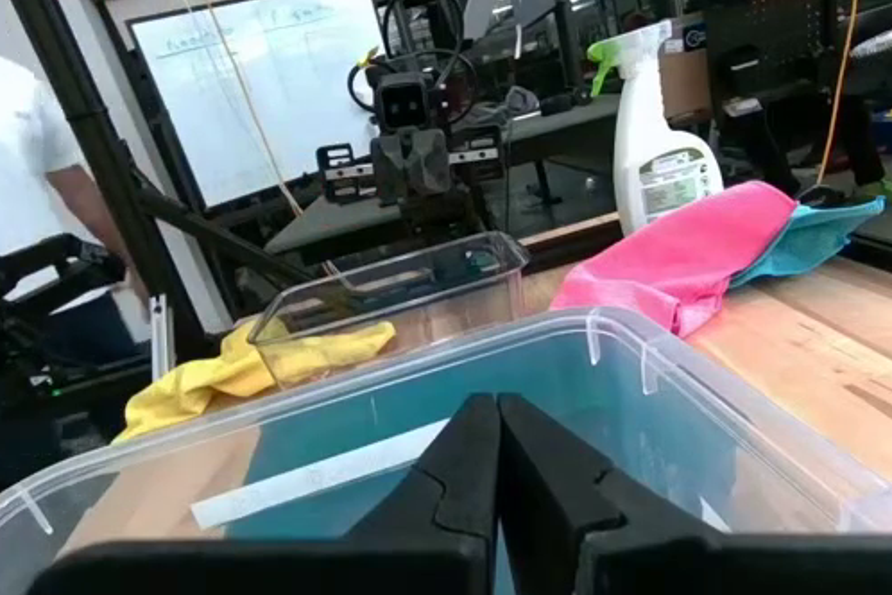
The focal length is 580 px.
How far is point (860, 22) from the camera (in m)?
2.484
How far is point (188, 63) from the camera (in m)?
2.982
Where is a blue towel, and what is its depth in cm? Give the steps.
Location: (815, 235)
Opposite edges: (788, 223), (824, 260)
Size in pixels = sqrt((824 - 788)**2 + (260 - 223)**2) = 52 px
Real size ~ 4.8 cm
Distance from the camera = focal length * real size / size in pixels = 580 * 4.8 / 52 = 53.5 cm
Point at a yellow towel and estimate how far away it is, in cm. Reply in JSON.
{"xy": [174, 398], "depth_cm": 63.0}
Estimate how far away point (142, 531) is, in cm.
22.1
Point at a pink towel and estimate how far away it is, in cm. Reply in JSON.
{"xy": [663, 271], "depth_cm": 56.6}
